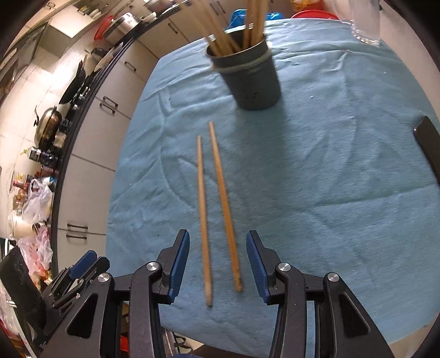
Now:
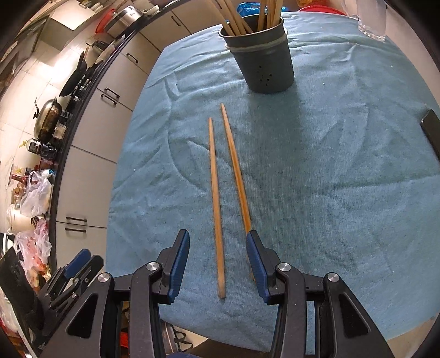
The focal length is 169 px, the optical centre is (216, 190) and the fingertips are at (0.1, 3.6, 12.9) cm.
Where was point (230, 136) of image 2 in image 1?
[217, 155]
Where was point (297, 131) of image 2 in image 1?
[281, 149]
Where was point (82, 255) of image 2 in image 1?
[88, 256]
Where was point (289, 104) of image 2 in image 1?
[275, 121]
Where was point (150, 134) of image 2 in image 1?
[144, 150]
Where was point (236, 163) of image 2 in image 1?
[222, 181]
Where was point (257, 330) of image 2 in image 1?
[242, 336]
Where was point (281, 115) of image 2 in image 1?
[267, 132]
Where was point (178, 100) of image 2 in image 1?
[170, 116]
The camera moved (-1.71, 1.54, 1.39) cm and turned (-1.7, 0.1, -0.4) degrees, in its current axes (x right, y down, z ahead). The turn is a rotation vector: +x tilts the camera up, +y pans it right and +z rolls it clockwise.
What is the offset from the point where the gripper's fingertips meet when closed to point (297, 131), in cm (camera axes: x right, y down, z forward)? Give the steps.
In image 1: (281, 149)
Lens distortion: too large to triangulate
Depth ≈ 17.8 cm
Right of the camera ≈ 9.7 cm
Down from the camera ≈ -7.1 cm
From the fingertips = (right, down, depth) − fingertips = (9.7, -7.1, 17.8) − (0.1, 3.6, 12.9) = (9.6, -10.7, 4.9) cm
Is that point where the fingertips would close? no
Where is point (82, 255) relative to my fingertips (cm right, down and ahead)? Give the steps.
In image 1: (88, 256)
Lens distortion: too large to triangulate
Depth ≈ 17.4 cm
Right of the camera ≈ -19.5 cm
Down from the camera ≈ 9.4 cm
From the fingertips = (right, down, depth) − fingertips = (-19.5, 9.4, 17.4) − (0.1, 3.6, 12.9) = (-19.6, 5.8, 4.5) cm
Is that point where the fingertips would close? no
